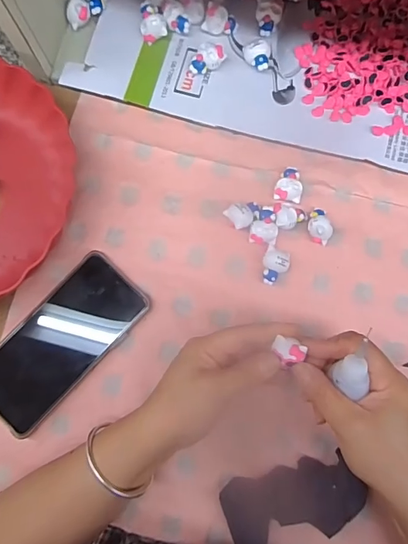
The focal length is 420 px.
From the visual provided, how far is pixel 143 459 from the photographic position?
0.31m

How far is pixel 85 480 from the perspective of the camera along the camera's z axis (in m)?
0.32

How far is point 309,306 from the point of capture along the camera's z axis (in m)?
0.39

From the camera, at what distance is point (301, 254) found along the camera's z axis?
1.297 feet

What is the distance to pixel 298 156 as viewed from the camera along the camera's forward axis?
41.5cm

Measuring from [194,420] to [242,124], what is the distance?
0.914 feet

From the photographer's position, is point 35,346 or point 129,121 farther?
point 129,121

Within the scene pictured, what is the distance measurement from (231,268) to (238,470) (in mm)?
180

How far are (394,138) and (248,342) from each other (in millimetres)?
253

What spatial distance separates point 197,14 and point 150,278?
0.27 meters

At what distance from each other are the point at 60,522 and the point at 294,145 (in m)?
0.38

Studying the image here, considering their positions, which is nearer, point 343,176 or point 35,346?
point 35,346

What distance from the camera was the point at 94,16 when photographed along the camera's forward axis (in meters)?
0.42

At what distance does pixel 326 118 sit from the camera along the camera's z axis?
0.41 metres

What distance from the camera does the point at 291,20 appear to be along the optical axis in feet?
1.40

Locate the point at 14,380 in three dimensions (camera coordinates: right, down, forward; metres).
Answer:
(-0.167, 0.096, 0.370)

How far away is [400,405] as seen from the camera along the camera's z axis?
0.926 ft

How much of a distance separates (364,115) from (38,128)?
31.8 cm

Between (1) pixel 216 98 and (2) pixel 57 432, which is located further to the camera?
(1) pixel 216 98

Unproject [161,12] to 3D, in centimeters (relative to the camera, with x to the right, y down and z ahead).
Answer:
(-4.2, -25.5, 41.2)

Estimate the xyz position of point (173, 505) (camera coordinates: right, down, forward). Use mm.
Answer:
(-26, 201, 361)
